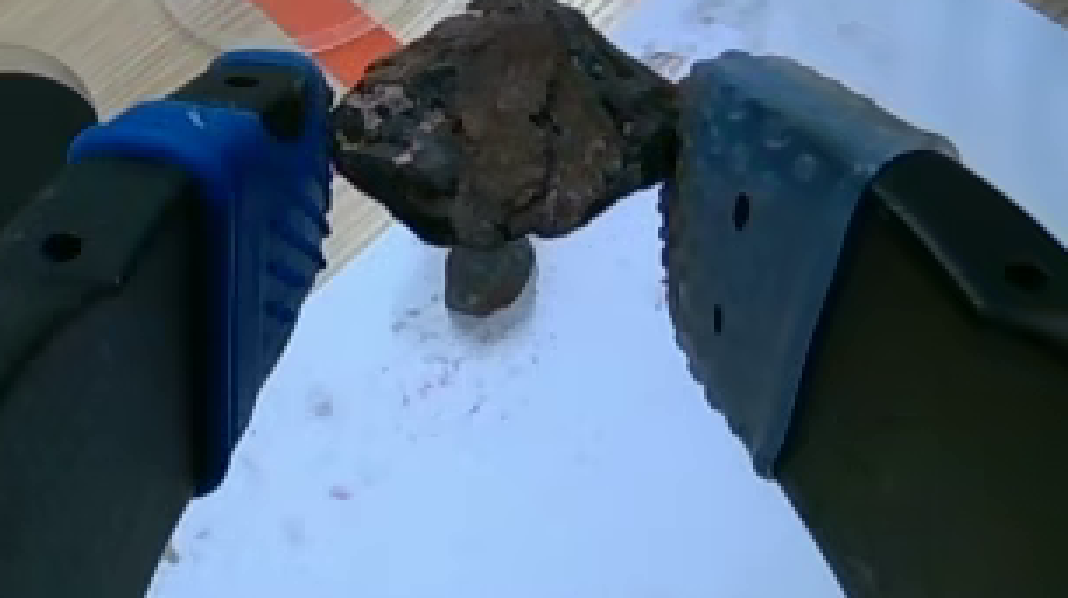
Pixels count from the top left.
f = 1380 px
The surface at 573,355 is 0.0cm above the table.
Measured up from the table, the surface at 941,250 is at 21.8cm.
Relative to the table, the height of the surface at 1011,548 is 21.4cm.
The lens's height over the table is 31.7cm.
